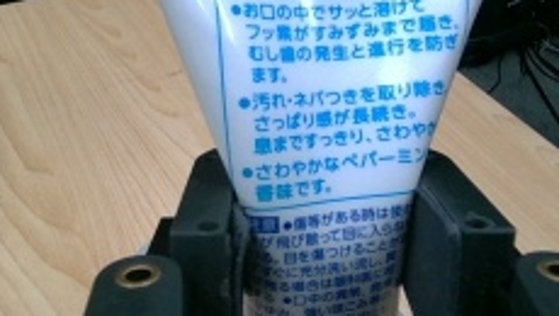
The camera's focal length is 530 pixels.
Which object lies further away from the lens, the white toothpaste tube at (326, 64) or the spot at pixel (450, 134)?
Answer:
the spot at pixel (450, 134)
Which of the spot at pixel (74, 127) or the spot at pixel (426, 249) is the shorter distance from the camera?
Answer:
the spot at pixel (426, 249)
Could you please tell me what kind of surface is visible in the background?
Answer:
A light wood-grain tabletop
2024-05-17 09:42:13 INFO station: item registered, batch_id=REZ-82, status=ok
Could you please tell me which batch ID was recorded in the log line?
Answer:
The recorded batch ID is REZ-82.
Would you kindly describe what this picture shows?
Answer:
A white tube printed with blue Japanese text is held between two black gripper fingers above a light wood-grain surface, with some dark cables in the upper right corner.
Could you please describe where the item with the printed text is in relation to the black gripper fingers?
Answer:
The tube is between the two black gripper fingers.
